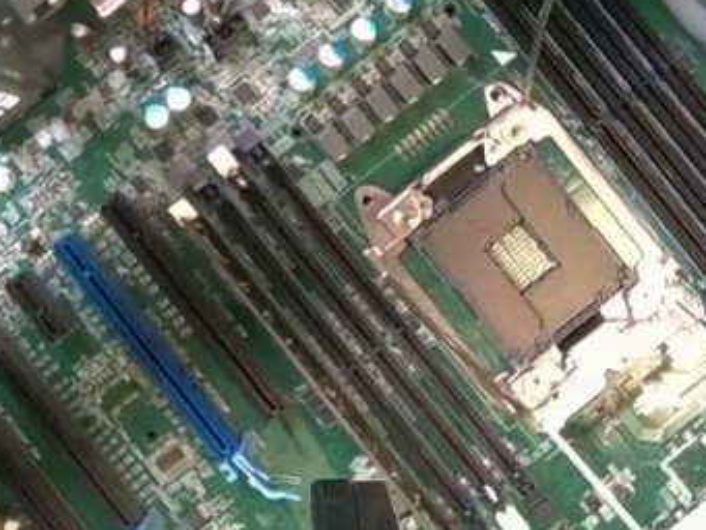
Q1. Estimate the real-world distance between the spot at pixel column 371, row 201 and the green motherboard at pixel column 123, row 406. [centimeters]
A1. 11.0

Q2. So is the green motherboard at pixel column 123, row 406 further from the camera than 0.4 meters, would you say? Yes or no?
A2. No.

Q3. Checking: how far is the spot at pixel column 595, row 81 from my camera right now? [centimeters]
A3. 27.6

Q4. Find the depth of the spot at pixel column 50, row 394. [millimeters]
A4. 273

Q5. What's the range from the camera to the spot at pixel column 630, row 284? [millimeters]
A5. 281

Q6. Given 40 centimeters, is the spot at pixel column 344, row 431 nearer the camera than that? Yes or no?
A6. Yes.

